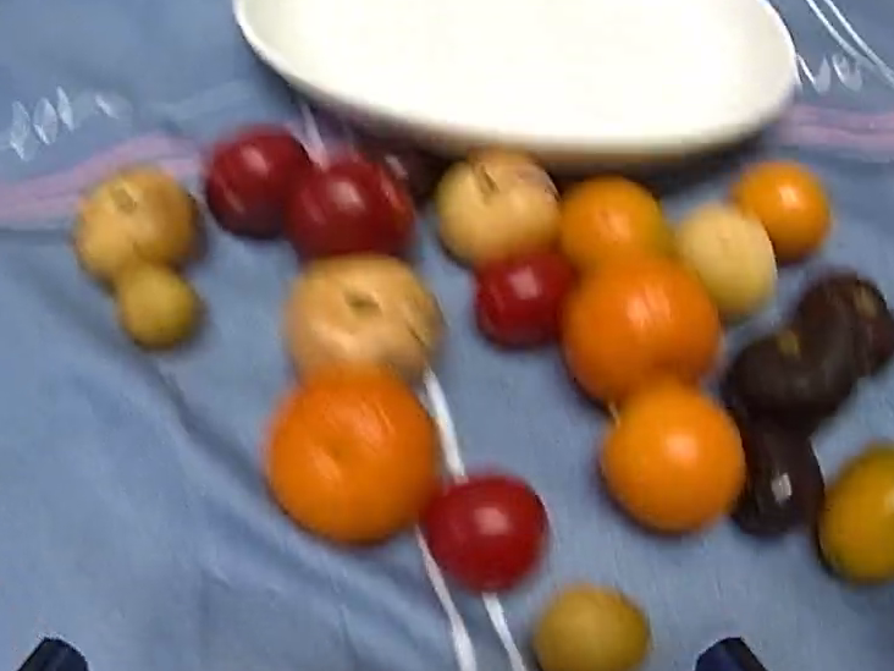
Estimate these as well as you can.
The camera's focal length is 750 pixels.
Toward the white plate near 459,21: does the orange fruit near 351,445 go closer to the camera or farther from the camera?
A: farther
B: closer
=> A
If the orange fruit near 351,445 is your reference, is the white plate near 459,21 up or down in this image?
A: down
B: up
=> B
if the fingers only open to 2 cm, is the orange fruit near 351,445 too wide for them?
A: No
B: Yes
=> B
